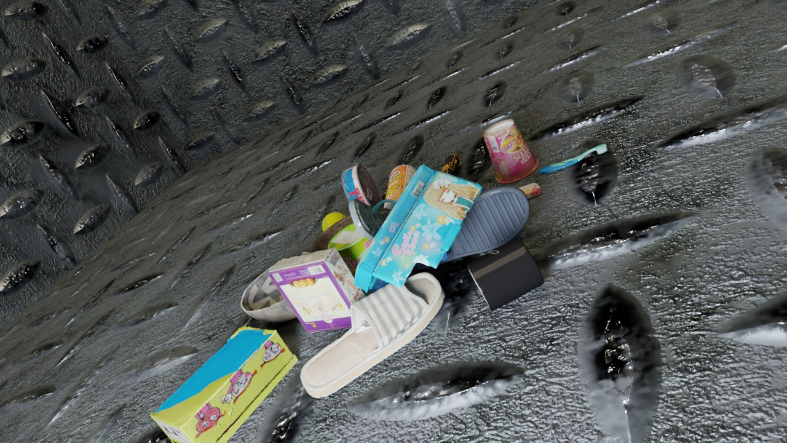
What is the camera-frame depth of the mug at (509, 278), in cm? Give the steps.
Edges: (478, 287), (533, 258)
True size across the view ≈ 9.5 cm
Apparent size = sqrt((533 - 478)^2 + (287 - 258)^2) = 62 px
Focal length ≈ 560 px
Distance = focal length * true size / apparent size = 560 * 9.5 / 62 = 85.8 cm
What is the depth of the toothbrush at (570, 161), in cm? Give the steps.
Edges: (539, 172), (607, 146)
True size across the view ≈ 14.3 cm
Apparent size = sqrt((607 - 539)^2 + (172 - 146)^2) = 73 px
Distance = focal length * true size / apparent size = 560 * 14.3 / 73 = 109.7 cm
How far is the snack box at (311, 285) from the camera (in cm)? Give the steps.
Edges: (297, 255), (345, 328)
True size across the view ≈ 15.5 cm
Apparent size = sqrt((345 - 297)^2 + (328 - 255)^2) = 87 px
Distance = focal length * true size / apparent size = 560 * 15.5 / 87 = 99.8 cm
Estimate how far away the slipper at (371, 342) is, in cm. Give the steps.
Edges: (299, 378), (439, 283)
True size across the view ≈ 26.9 cm
Apparent size = sqrt((439 - 299)^2 + (378 - 283)^2) = 169 px
Distance = focal length * true size / apparent size = 560 * 26.9 / 169 = 89.1 cm
